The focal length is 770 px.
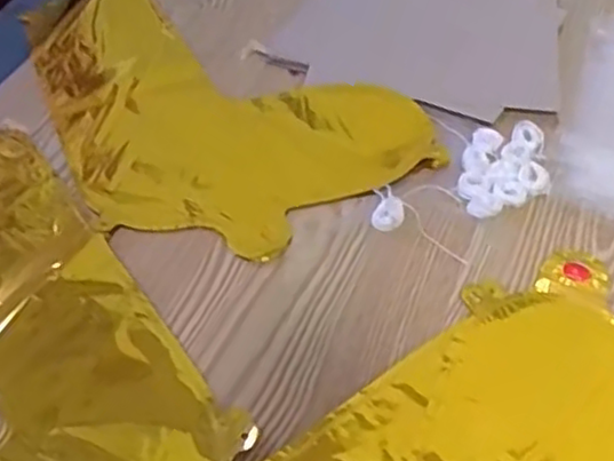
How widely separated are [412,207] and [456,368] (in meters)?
0.125

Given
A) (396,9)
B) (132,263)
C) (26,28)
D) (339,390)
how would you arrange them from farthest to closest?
(26,28) → (396,9) → (132,263) → (339,390)

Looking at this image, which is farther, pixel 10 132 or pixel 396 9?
pixel 396 9

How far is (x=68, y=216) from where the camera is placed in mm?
524

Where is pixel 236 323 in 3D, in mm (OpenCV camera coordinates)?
(-43, 55, 465)

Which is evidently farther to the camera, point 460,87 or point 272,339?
point 460,87

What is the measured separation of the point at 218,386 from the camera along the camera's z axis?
1.438 ft

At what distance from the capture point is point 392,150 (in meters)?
0.553

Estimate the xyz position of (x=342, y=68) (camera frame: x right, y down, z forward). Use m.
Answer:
(0.029, -0.132, 0.619)

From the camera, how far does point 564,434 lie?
40.2 centimetres

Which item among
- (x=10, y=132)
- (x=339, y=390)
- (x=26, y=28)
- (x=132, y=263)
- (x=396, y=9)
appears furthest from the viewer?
(x=26, y=28)

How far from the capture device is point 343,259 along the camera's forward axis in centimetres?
49.3

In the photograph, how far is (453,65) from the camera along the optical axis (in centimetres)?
60.5

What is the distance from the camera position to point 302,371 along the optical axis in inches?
17.34

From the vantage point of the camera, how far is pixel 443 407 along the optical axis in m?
0.415

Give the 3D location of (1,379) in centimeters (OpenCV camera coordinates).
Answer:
(-17.5, 8.5, 44.1)

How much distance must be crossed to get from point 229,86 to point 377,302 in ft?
0.787

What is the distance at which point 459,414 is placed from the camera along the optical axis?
412mm

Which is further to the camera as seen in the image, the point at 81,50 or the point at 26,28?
the point at 26,28

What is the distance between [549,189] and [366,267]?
13.8 centimetres

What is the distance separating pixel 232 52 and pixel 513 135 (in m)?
0.249

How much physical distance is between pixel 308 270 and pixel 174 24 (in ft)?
1.007

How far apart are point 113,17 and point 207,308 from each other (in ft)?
1.134
